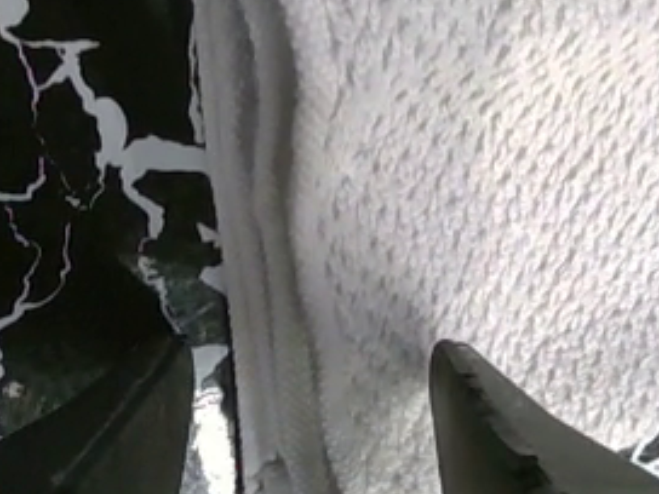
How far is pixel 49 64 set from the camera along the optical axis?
0.12m

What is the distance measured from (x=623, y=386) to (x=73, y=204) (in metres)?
0.10

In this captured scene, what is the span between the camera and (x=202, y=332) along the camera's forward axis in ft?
0.50

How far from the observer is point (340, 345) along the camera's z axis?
13.3 cm

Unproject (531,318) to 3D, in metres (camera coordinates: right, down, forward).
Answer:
(0.033, 0.012, 0.157)

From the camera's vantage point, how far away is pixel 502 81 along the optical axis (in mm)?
125

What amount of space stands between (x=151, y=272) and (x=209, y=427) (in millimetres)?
35

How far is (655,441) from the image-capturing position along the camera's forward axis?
233 mm

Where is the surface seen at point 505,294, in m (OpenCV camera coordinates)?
(0.028, 0.007, 0.151)

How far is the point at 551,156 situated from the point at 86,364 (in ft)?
0.25

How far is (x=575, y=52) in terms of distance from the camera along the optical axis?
12.9cm

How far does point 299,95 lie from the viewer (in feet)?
0.35

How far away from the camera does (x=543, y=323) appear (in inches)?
6.28

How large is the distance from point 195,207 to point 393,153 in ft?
0.11

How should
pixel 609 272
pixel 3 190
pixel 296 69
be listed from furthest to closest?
pixel 609 272
pixel 3 190
pixel 296 69

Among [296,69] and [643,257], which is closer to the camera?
[296,69]

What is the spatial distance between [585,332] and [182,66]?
0.08m

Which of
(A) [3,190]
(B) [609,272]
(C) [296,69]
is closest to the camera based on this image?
(C) [296,69]

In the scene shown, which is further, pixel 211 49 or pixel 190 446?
pixel 190 446

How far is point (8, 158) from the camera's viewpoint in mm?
124

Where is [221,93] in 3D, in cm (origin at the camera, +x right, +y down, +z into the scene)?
(-1.4, -2.0, 12.4)

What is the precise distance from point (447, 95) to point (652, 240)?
61 millimetres

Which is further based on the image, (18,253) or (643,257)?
(643,257)
